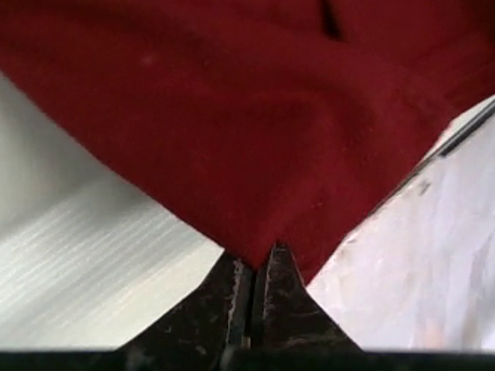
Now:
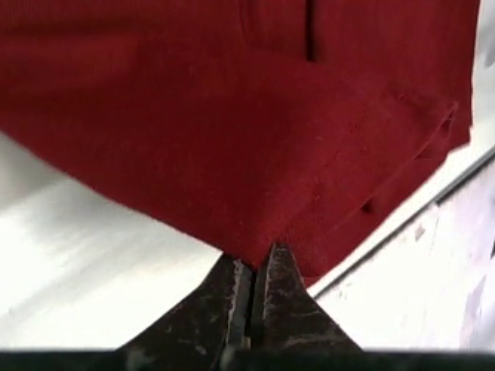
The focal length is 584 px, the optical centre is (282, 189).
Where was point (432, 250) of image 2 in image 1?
[437, 205]
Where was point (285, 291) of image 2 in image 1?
on the gripper
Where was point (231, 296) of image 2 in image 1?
on the gripper
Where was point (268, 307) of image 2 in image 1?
on the gripper
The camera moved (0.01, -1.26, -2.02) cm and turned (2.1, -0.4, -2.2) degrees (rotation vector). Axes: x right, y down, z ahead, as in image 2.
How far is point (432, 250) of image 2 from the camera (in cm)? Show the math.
Same point in image 1: (437, 205)
Lens distortion: small
With the camera's turn undone = (437, 205) rotated by (-2.1, 0.4, 2.2) degrees = (441, 233)
Disparity in y = 233 − 250 = -17 px
Pixels from centre = 233 − 189 = 44 px
Depth = (focal length × move down − pixels from centre × move ahead) ÷ disparity = (584 × (-1.26) − 44 × (-2.02)) ÷ (-17) = (-735.84 − (-88.88)) ÷ (-17) = -646.96 ÷ (-17) = 38.1 cm
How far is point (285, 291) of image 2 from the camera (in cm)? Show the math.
Same point in image 1: it moves with the camera, so can't triangulate
Estimated depth ≈ 10.6 cm
